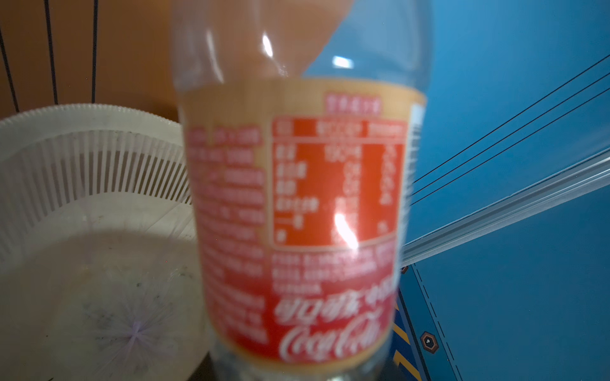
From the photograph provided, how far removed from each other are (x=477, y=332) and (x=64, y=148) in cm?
78.2

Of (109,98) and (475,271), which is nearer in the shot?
(109,98)

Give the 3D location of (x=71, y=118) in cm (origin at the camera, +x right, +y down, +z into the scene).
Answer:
(-15.5, -4.4, 14.7)

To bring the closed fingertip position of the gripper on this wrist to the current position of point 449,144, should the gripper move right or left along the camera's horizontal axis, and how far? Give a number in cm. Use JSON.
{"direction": "right", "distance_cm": 26.7}

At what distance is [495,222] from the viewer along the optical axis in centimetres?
53.3

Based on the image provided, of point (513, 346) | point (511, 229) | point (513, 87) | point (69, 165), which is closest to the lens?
point (69, 165)

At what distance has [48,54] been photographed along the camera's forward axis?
225 millimetres

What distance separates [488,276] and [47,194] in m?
0.780

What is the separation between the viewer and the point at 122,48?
227 mm

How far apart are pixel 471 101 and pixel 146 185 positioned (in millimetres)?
444

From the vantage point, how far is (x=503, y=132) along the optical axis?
363mm

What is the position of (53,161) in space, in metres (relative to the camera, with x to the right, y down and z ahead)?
(-0.171, -0.016, 0.149)

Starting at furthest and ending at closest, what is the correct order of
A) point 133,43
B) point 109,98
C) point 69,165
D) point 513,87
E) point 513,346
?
point 513,346
point 513,87
point 109,98
point 133,43
point 69,165

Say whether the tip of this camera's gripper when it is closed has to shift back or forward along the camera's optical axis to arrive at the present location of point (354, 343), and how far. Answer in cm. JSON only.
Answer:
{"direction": "back", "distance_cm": 3.5}

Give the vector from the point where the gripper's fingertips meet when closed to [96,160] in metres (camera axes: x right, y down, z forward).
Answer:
(-0.169, -0.072, 0.087)

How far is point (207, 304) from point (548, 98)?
0.501m

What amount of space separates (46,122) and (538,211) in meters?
0.794

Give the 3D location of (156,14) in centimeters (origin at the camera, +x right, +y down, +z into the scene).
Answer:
(-13.7, -15.8, 20.9)

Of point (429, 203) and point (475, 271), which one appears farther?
point (475, 271)

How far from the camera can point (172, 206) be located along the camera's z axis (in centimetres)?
27.0

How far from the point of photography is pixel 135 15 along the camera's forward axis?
208 millimetres

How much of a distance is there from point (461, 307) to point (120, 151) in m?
0.754

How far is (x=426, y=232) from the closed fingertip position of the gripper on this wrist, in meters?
0.653

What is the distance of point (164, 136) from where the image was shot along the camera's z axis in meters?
0.199

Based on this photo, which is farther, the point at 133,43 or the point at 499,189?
the point at 499,189

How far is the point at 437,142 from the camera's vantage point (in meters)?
0.369

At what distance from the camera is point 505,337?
47.4 cm
